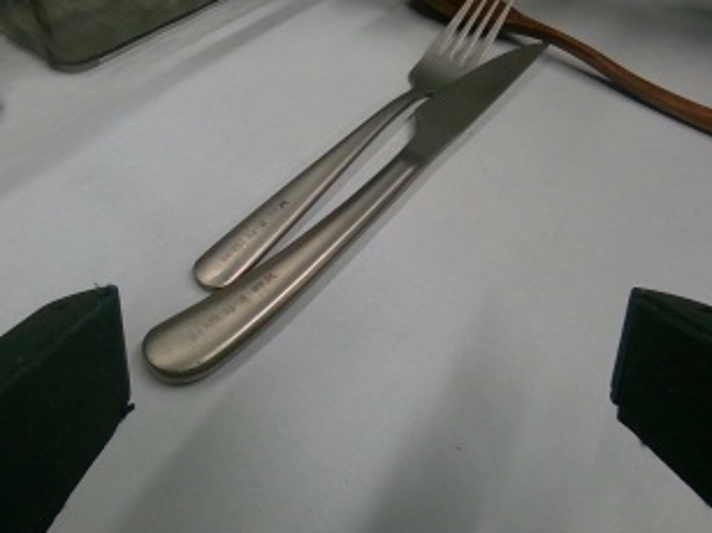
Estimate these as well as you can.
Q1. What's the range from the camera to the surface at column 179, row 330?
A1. 12.7 centimeters

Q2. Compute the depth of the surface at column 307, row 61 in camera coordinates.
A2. 21.7 centimeters

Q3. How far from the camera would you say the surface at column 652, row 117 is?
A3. 24.1 centimeters

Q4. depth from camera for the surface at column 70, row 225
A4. 14.3 centimeters

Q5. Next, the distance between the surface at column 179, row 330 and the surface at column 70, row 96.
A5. 10.9 centimeters

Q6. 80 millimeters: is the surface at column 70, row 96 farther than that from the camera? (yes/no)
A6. Yes

